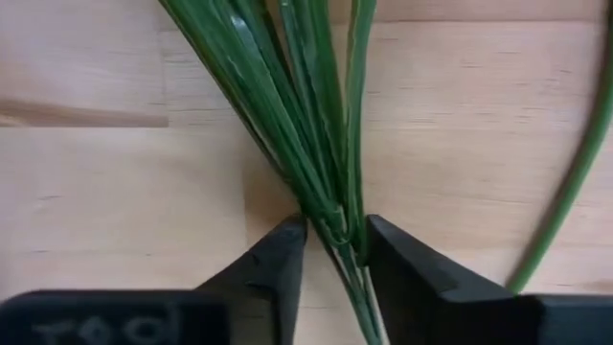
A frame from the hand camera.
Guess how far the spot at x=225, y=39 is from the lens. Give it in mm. 83 millimetres.
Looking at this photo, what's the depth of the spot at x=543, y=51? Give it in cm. 9.0 centimetres.
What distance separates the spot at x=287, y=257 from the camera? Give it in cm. 7.2 centimetres.
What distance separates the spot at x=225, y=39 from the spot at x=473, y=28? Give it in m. 0.070 metres.
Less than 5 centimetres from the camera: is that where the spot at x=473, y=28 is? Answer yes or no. No.
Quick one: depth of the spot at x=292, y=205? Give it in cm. 10.1 centimetres.
